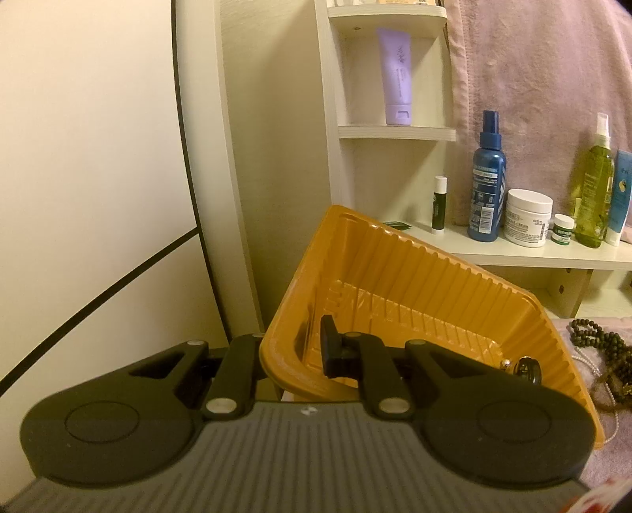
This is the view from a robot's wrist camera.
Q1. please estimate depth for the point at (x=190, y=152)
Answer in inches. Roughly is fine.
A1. 15 in.

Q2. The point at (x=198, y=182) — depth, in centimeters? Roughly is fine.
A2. 41 cm.

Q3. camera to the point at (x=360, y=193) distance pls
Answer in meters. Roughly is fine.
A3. 0.39 m.

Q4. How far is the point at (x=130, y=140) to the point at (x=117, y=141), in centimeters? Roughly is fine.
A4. 2 cm.

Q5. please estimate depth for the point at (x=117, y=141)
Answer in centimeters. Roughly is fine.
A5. 26 cm.

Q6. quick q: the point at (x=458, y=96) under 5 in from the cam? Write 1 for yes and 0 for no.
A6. 0

